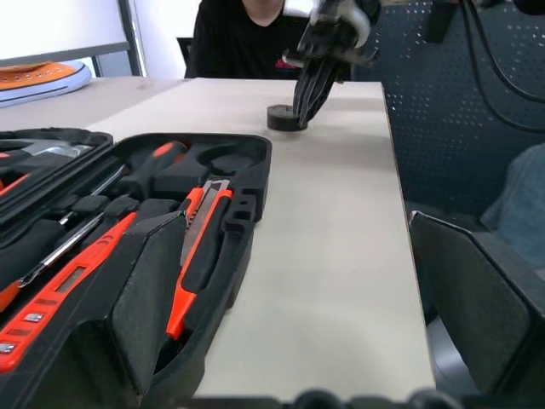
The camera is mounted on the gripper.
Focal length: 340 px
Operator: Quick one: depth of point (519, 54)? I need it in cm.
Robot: 79.1
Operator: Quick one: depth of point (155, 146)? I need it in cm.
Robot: 30.1
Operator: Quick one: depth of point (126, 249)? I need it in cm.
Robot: 7.1
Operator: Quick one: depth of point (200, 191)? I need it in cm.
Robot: 21.7
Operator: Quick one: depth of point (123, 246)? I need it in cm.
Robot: 7.3
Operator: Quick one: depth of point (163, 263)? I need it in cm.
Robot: 8.4
